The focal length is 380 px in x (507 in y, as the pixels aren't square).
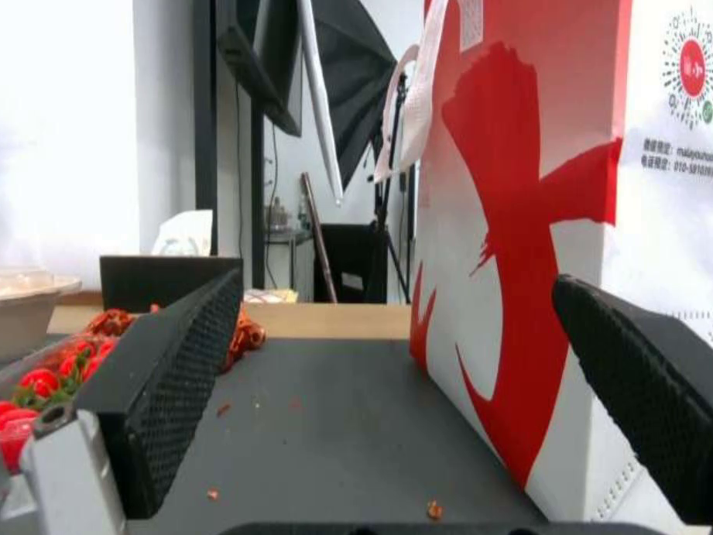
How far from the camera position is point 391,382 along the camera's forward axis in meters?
0.411

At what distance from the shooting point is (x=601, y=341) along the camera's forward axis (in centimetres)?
9.8

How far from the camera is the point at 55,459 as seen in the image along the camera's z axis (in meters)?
0.062

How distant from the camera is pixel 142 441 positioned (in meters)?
0.070

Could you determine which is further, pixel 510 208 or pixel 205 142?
pixel 205 142

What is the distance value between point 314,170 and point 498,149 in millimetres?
2647

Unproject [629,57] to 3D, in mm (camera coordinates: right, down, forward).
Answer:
(119, -69, 160)

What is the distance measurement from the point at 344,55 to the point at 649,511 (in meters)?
1.331

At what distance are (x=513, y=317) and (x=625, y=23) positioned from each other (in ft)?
0.418

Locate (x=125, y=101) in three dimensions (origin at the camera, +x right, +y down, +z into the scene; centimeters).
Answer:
(-45.8, -24.8, 75.1)

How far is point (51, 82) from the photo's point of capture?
74.5 cm

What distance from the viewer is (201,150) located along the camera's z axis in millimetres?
901

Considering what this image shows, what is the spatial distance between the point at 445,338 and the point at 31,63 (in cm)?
89.2

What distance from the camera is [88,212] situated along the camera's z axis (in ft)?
2.410

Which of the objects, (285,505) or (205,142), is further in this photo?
(205,142)

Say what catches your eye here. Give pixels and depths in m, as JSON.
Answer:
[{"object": "takeout bag", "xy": [518, 219], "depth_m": 0.221}, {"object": "dark grey mat", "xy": [324, 419], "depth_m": 0.335}, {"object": "beige shallow bowl", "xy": [22, 303], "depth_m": 0.442}]

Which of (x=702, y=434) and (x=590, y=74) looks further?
(x=590, y=74)

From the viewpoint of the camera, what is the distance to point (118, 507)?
0.222 ft
